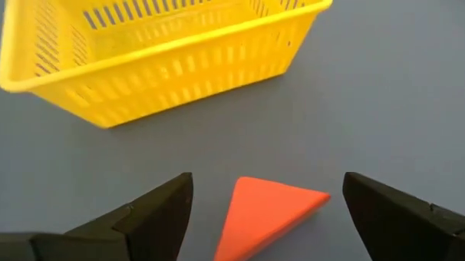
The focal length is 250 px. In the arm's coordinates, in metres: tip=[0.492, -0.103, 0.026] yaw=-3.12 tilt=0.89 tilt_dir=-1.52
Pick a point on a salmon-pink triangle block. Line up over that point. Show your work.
Salmon-pink triangle block: at (263, 219)
Going straight down, the gripper lands at: (267, 182)
Error right in the picture: about -0.002 m
Error up in the picture: about -0.017 m
Picture right, in the arm's axes = (cos(yaw), sin(yaw)) = (cos(-3.12), sin(-3.12)) = (-1.000, -0.022)
Picture up, in the arm's axes = (-sin(yaw), cos(yaw)) = (0.022, -1.000)
Move = error right * picture right + error up * picture up = -0.002 * (-1.000, -0.022) + (-0.017) * (0.022, -1.000) = (0.002, 0.017) m
New position = tip + move = (0.492, -0.103) + (0.002, 0.017) = (0.494, -0.086) m
Length of the move = sqrt(0.002^2 + 0.017^2) = 0.017 m
Lined up to begin with (within 0.02 m)? 0.017 < 0.02, so yes
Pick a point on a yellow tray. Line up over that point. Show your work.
Yellow tray: at (151, 53)
Going straight down, the gripper lands at: (267, 182)
Error right in the picture: about -0.049 m
Error up in the picture: about 0.046 m
Picture right, in the arm's axes = (cos(yaw), sin(yaw)) = (cos(-3.12), sin(-3.12)) = (-1.000, -0.022)
Picture up, in the arm's axes = (-sin(yaw), cos(yaw)) = (0.022, -1.000)
Move = error right * picture right + error up * picture up = -0.049 * (-1.000, -0.022) + 0.046 * (0.022, -1.000) = (0.050, -0.045) m
New position = tip + move = (0.492, -0.103) + (0.050, -0.045) = (0.542, -0.148) m
Length of the move = sqrt(0.050^2 + (-0.045)^2) = 0.067 m
Lined up to begin with (within 0.02 m)? 0.067 >= 0.02, so no
